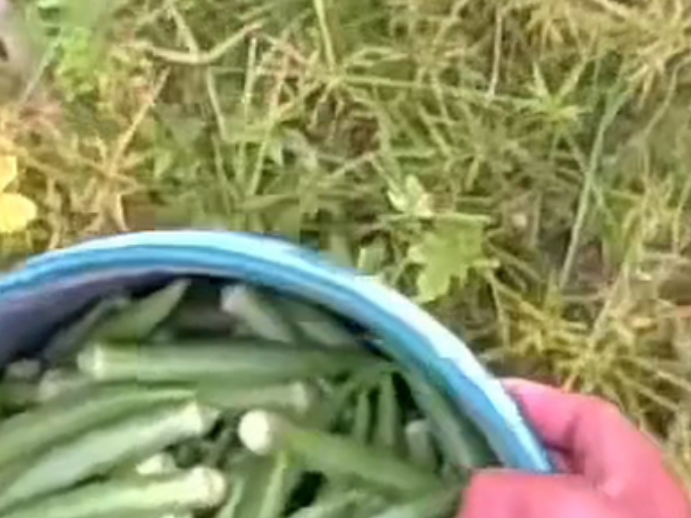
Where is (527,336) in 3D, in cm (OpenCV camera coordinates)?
(12.4, 5.4, 97.3)

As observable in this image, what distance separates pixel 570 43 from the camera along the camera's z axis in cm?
94.3

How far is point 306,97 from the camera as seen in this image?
1028 mm

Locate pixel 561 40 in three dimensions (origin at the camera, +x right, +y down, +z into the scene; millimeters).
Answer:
(142, -145, 943)

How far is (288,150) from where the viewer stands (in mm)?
1122

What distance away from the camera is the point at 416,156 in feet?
3.407

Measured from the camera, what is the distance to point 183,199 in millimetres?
1146

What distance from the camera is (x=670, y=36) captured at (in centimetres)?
95.4

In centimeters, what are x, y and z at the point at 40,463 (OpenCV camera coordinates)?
(-12.1, 8.1, 54.5)

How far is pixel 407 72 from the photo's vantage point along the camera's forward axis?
102.6 centimetres

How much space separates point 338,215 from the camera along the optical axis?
1151 millimetres

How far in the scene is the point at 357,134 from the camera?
3.536 ft

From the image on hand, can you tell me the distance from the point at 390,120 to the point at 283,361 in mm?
479
